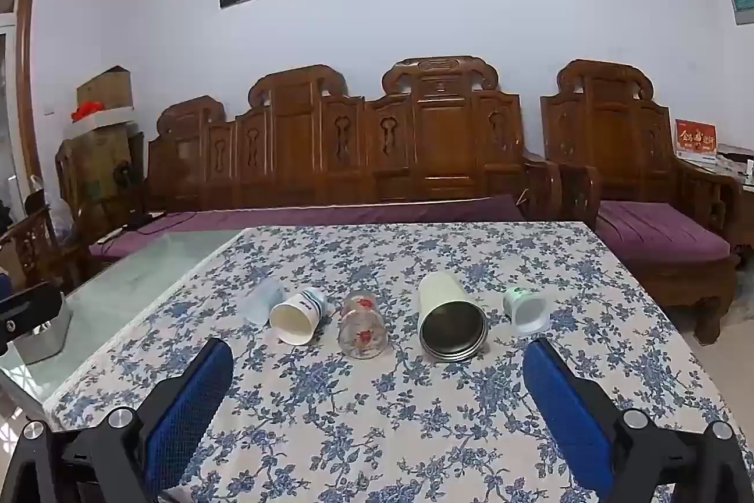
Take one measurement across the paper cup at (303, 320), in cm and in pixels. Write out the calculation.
Actual size ≈ 6.4 cm
Opposite edges: (289, 297), (312, 335)
Apparent size = √((312 − 289)² + (335 − 297)²) = 44 px
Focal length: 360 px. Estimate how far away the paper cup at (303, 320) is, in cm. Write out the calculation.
Depth = focal length × actual size ÷ apparent size = 360 × 6.4 ÷ 44 = 52.4 cm
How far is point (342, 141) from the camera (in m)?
1.623
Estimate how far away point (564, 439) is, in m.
0.077
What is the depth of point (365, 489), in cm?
28.5
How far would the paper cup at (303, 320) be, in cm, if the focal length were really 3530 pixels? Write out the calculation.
Depth = focal length × actual size ÷ apparent size = 3530 × 6.4 ÷ 44 = 513.5 cm
